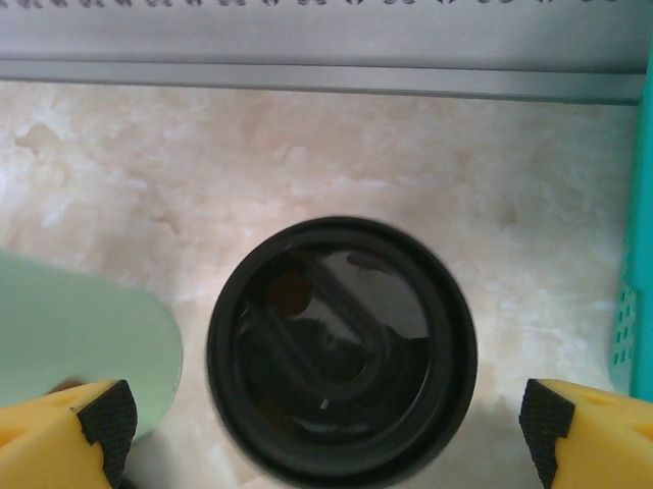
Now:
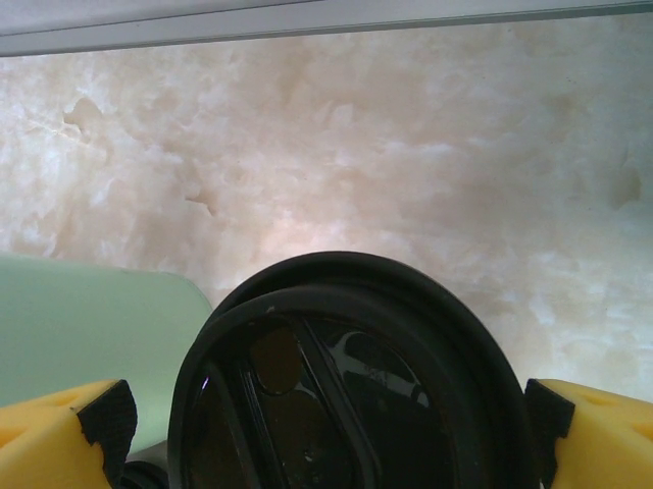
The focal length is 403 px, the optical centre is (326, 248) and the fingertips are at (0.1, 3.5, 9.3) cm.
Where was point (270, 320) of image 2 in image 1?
[286, 259]
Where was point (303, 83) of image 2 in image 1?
[263, 127]
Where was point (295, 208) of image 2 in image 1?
[255, 229]
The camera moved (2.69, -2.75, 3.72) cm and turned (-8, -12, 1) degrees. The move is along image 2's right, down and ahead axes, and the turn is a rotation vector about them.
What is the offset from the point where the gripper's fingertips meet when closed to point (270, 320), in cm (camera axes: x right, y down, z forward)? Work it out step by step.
Same point in image 1: (286, 259)
Lens distortion: small
Corrected for the turn = (286, 259) rotated by (8, 12, -1) degrees = (371, 202)
Shift in y = 202 - 320 = -118 px
Pixels from centre = 202 - 248 = -46 px
Depth = (focal length * move down - pixels from centre * move ahead) / shift = (403 * (-2.75) - (-46) * 3.72) / (-118) = (-1108.25 - (-171.12)) / (-118) = -937.13 / (-118) = 7.9 cm
Right of the camera = (x - centre x) * depth / focal length = (270 - 326) * 7.9 / 403 = -1.1 cm
Down from the camera = (y - centre y) * depth / focal length = (320 - 248) * 7.9 / 403 = 1.4 cm
Offset = (right, down, depth) - fingertips = (-1.1, 1.4, 7.9) - (0.1, 3.5, 9.3) = (-1.2, -2.1, -1.4) cm
Would the fingertips close on that exact spot? no
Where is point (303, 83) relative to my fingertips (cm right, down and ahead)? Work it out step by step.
Same point in image 1: (263, 127)
Lens distortion: small
Corrected for the turn = (263, 127) rotated by (8, 12, -1) degrees = (344, 65)
Shift in x = 344 - 303 = 41 px
Pixels from centre = 344 - 326 = 18 px
Depth = (focal length * move right - pixels from centre * move ahead) / shift = (403 * 2.69 - 18 * 3.72) / 41 = (1084.07 - 66.96) / 41 = 1017.11 / 41 = 24.8 cm
Right of the camera = (x - centre x) * depth / focal length = (303 - 326) * 24.8 / 403 = -1.4 cm
Down from the camera = (y - centre y) * depth / focal length = (83 - 248) * 24.8 / 403 = -10.2 cm
Offset = (right, down, depth) - fingertips = (-1.4, -10.2, 24.8) - (0.1, 3.5, 9.3) = (-1.5, -13.7, 15.5) cm
Would the fingertips close on that exact spot? no
